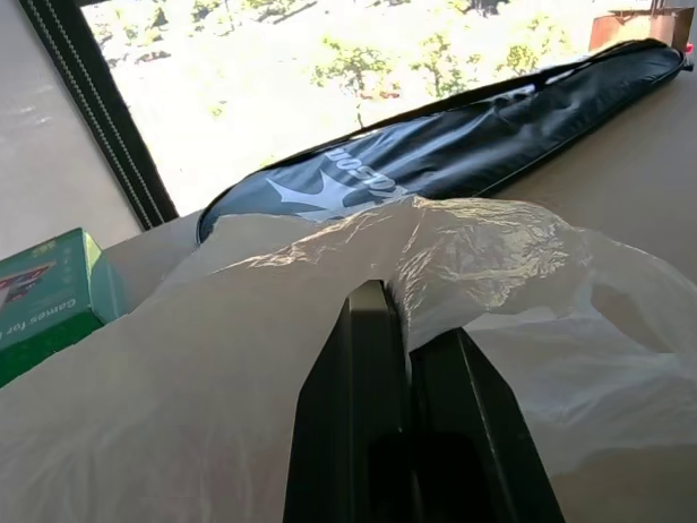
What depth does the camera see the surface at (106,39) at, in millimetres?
729
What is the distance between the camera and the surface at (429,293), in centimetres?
8.0
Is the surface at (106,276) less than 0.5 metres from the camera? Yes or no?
Yes
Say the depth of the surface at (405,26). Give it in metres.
1.022
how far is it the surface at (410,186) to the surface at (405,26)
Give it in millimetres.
733
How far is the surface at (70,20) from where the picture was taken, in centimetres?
67.0
